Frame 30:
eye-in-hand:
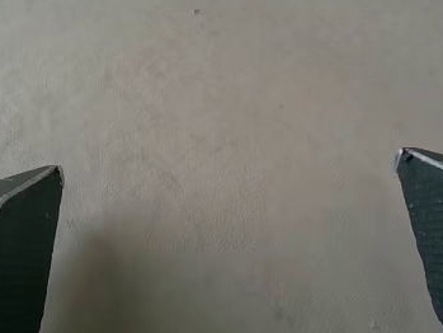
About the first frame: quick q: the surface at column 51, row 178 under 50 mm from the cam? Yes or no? no
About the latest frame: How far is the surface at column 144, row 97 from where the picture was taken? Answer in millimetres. 132 mm or so.
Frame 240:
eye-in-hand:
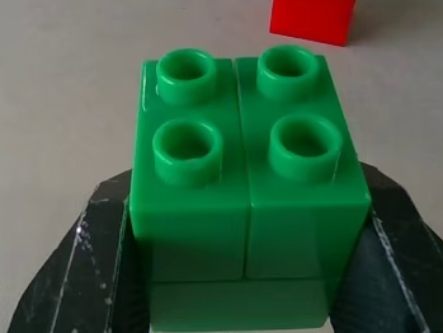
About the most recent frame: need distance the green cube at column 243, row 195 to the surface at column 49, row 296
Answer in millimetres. Roughly 29 mm in a straight line.
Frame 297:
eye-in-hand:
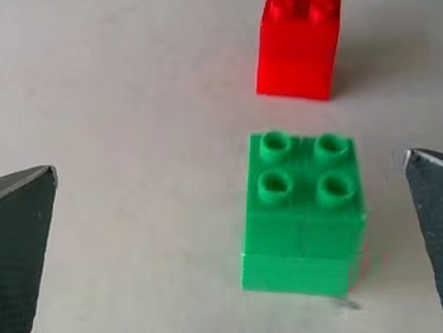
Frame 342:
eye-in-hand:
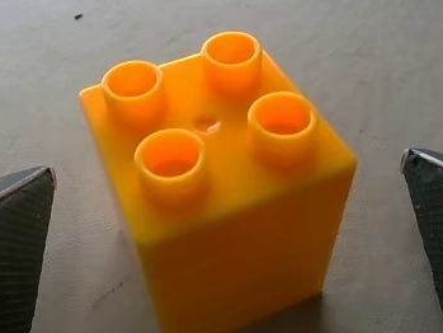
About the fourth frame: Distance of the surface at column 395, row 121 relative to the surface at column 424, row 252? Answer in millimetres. Estimated: 36 mm.
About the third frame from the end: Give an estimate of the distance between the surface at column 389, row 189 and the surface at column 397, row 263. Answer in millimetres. About 15 mm, straight-line.
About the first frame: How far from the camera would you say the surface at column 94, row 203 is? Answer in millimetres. The camera is 110 mm from the surface at column 94, row 203.
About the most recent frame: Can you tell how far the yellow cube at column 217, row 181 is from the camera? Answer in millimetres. Close to 75 mm.
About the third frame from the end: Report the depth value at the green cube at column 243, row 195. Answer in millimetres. 69 mm or so.
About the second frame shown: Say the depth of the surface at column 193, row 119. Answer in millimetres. Around 73 mm.
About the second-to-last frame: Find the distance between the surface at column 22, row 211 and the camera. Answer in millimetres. It's about 82 mm away.
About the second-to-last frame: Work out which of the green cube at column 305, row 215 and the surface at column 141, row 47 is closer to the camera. The green cube at column 305, row 215 is in front.
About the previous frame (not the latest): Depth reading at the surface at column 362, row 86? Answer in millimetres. That's 228 mm.
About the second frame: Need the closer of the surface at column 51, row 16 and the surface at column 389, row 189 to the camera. The surface at column 389, row 189 is closer to the camera.
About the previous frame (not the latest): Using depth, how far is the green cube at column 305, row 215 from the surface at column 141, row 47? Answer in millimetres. ~153 mm
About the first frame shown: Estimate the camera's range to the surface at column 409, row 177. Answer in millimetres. 108 mm from the camera.
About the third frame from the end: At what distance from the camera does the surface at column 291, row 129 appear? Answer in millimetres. 73 mm or so.
